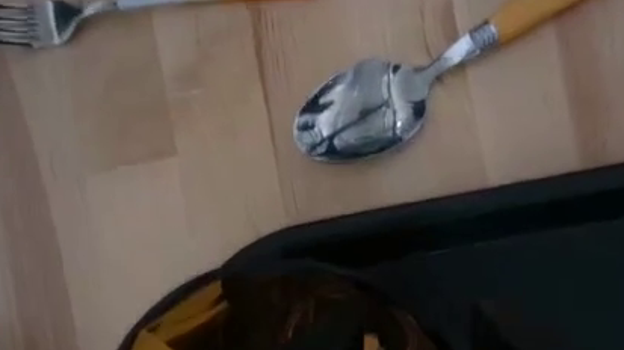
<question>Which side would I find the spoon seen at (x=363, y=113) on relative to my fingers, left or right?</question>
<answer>left</answer>
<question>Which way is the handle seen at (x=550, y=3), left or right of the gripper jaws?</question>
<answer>right</answer>
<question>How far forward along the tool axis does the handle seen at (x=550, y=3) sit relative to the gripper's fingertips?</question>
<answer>roughly 0.136 m</answer>
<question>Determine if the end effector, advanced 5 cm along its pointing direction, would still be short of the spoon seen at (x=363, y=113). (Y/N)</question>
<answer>Y</answer>
